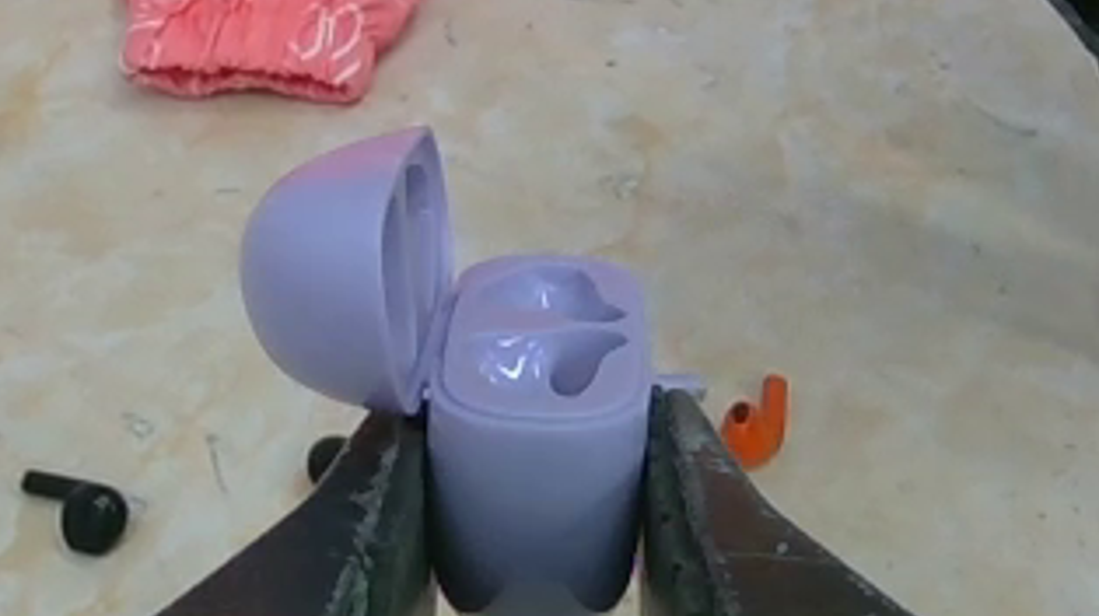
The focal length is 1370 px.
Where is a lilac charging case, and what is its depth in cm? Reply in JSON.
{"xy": [523, 355], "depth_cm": 13.0}
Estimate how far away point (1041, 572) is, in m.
0.306
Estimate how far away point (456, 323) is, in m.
0.135
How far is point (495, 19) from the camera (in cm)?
47.5
